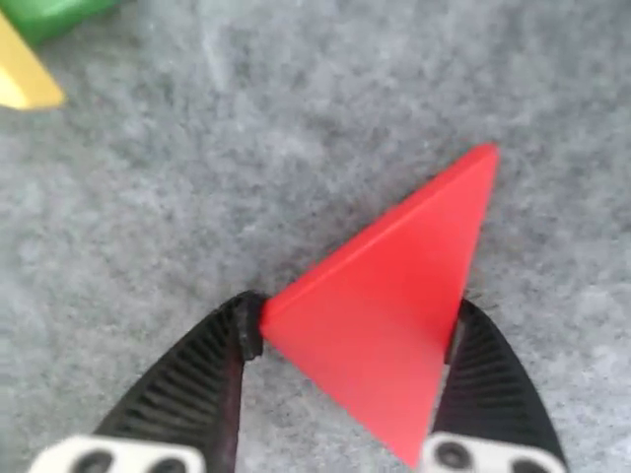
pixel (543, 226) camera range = 4.2 in
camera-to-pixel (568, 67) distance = 3.6 in
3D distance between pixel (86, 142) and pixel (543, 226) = 4.2 in
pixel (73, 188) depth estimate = 4.1 in
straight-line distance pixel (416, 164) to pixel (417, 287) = 1.2 in
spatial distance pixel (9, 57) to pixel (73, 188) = 1.5 in
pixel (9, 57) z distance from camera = 2.9 in
